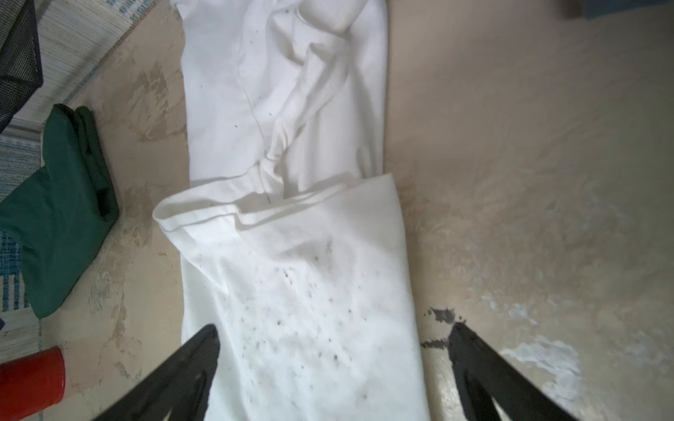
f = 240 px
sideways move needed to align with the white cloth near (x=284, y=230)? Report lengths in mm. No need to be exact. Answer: left 35 mm
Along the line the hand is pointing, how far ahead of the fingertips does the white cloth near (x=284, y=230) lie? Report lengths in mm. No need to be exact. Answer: ~91 mm
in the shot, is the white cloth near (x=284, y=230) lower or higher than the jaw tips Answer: higher
